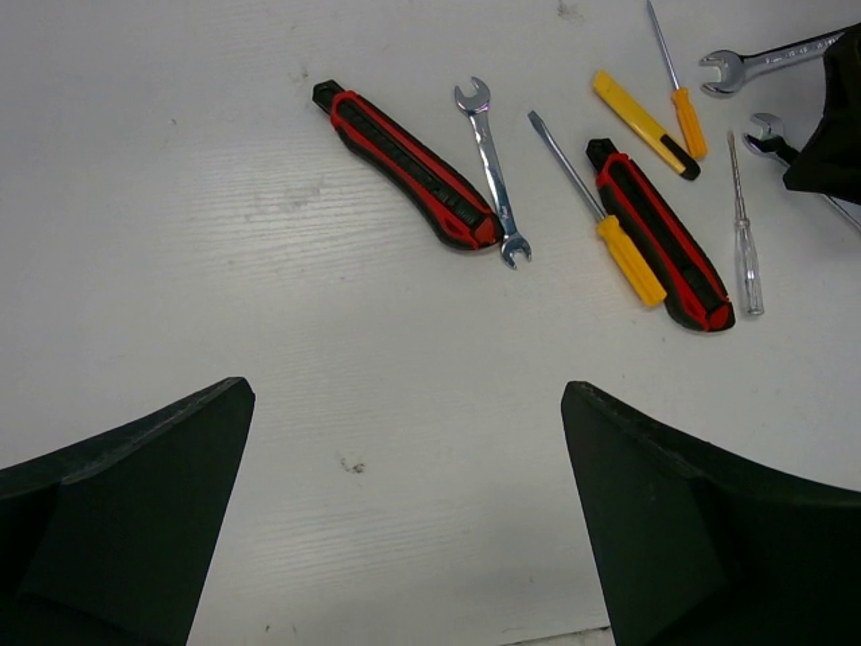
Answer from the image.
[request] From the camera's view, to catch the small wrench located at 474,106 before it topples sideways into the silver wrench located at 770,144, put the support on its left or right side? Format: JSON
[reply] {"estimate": "right"}
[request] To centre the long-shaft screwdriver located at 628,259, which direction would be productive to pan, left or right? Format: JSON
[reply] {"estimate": "right"}
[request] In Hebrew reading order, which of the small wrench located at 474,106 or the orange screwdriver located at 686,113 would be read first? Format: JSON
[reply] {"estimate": "the orange screwdriver"}
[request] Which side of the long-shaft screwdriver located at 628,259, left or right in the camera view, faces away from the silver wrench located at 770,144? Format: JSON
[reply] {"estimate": "left"}
